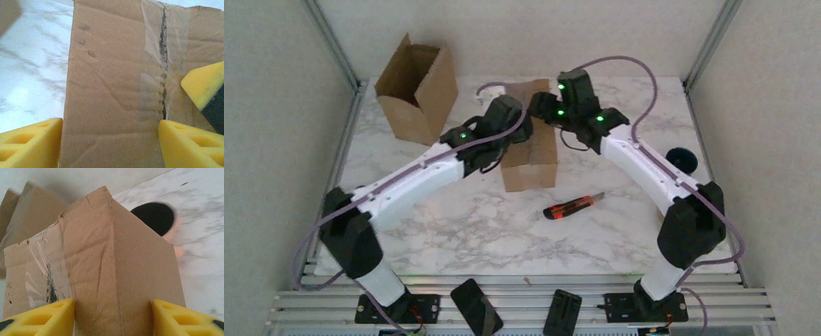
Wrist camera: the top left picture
Q: From the camera, how far is the point at (12, 92)? Report lengths in inches. Tell me briefly.
A: It's 11.5 inches away.
Q: Estimate how far from the lens the point at (23, 116) is. Report lengths in inches. Tell me briefly.
A: It's 11.2 inches away.
Q: How far off is the point at (34, 62) from whoever took this picture? Report lengths in inches. Tell me briefly.
A: 13.1 inches from the camera.
Q: Which of the point at (23, 162) and the point at (26, 96) is at the front, depth-wise? Tell me briefly.
A: Should be the point at (23, 162).
Q: Estimate how far from the lens the point at (62, 66) is. Report lengths in inches. Tell me briefly.
A: Estimated at 13.8 inches.
